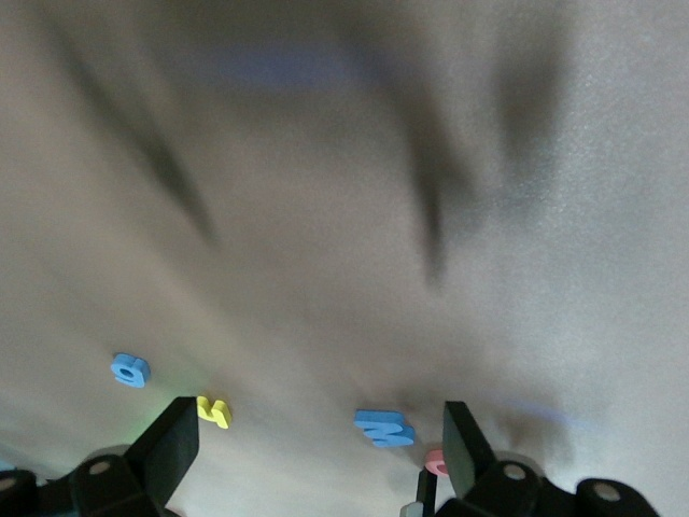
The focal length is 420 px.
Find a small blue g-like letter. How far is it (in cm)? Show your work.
Position in the image: (383, 425)
Opposite edges: (363, 428), (412, 428)
Apparent span = 412 - 363 = 49 px
Actual span ≈ 3.3 cm
Depth = focal length · actual span / apparent span = 420 · 3.3 / 49 = 28.3 cm
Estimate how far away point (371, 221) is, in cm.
15.7
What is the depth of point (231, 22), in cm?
11.5
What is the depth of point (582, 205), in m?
0.134
